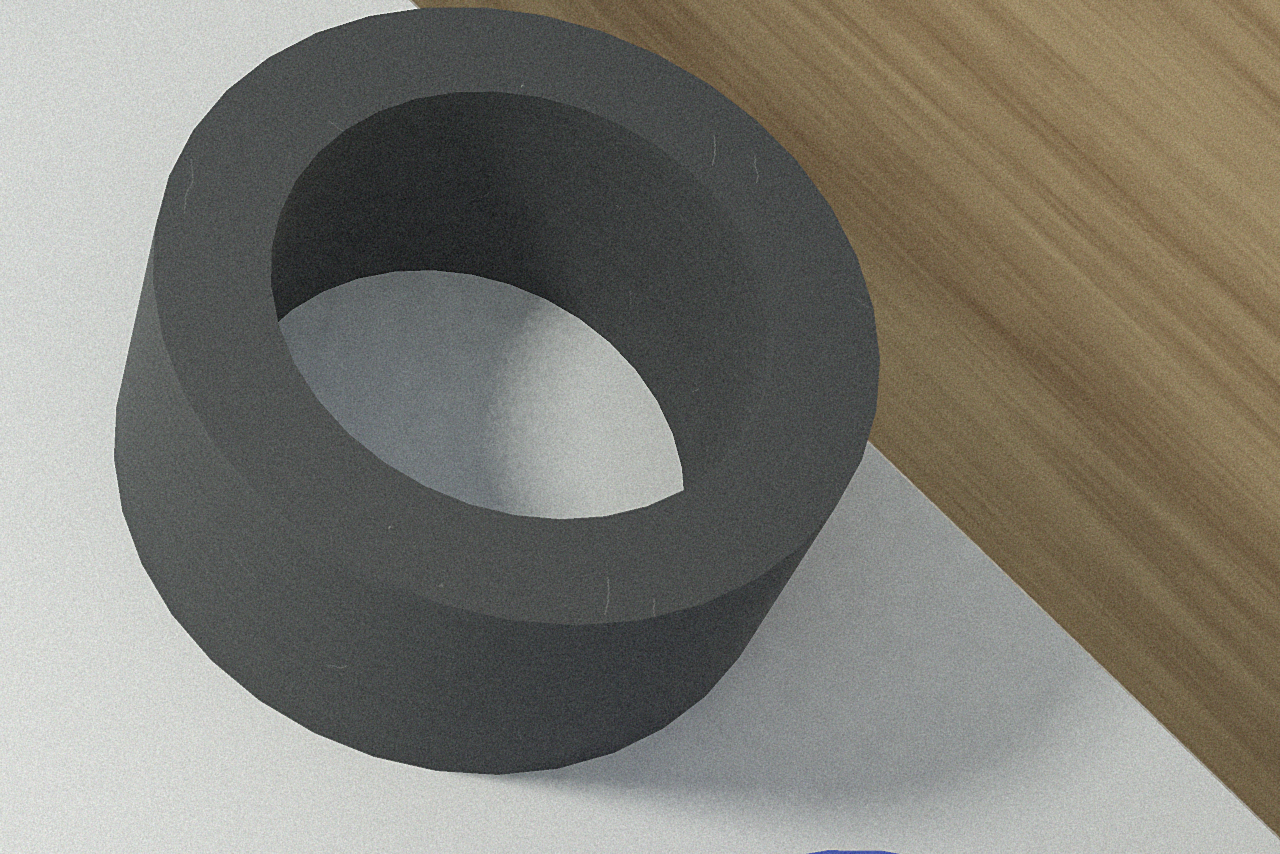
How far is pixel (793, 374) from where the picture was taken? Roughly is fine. 415 mm
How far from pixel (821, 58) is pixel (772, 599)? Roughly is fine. 526 mm
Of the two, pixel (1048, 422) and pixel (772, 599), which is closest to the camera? Pixel (772, 599)
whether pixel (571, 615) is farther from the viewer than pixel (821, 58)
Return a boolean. False
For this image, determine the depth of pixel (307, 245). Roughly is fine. 439 mm
